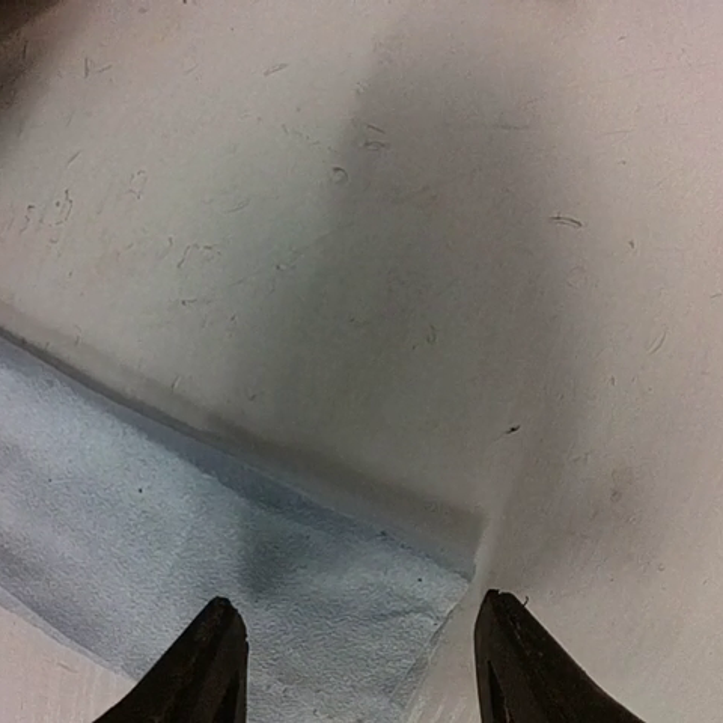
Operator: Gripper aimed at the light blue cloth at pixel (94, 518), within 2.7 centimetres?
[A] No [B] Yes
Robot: A
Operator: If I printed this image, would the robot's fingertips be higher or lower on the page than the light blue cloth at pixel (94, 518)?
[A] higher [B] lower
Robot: B
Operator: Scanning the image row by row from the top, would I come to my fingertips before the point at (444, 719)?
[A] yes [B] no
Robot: A
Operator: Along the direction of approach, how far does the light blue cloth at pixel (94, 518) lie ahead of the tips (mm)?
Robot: 17 millimetres
